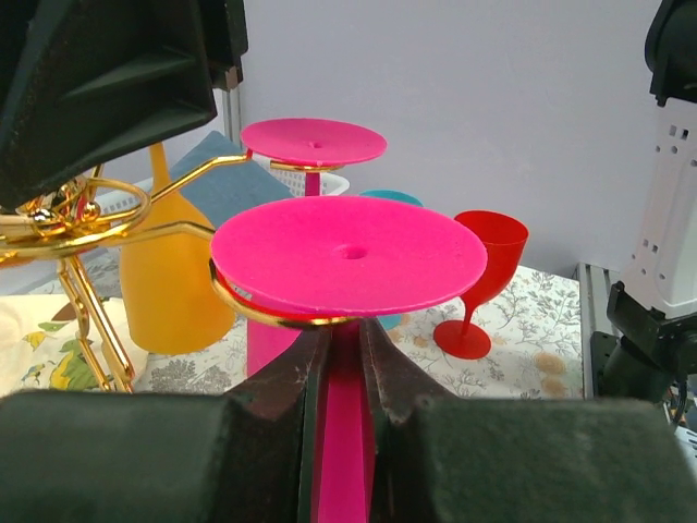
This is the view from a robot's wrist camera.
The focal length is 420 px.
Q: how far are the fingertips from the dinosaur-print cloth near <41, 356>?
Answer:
~40.2 cm
